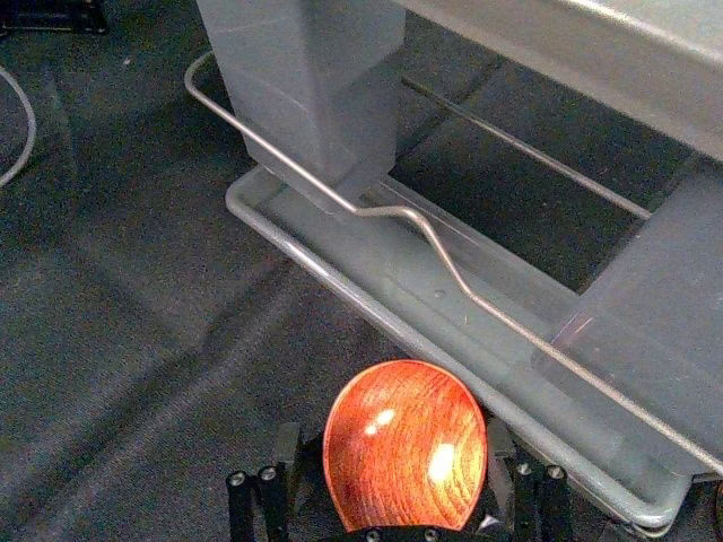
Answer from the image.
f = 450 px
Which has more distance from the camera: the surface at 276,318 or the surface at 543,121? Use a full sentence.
Of the surface at 543,121 and the surface at 276,318, the camera is farther from the surface at 543,121.
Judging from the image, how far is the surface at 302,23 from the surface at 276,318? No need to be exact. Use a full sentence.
The vector from the surface at 302,23 to the surface at 276,318 has a length of 5 in.
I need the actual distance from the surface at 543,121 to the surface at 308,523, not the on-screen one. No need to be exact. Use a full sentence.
Measured point to point, the surface at 543,121 and the surface at 308,523 are 10 in apart.
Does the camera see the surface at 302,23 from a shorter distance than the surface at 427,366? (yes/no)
yes
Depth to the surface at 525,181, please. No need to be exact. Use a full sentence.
The distance between the lens and the surface at 525,181 is 10 in.
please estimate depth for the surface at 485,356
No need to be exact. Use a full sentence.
The surface at 485,356 is at a depth of 7 in.
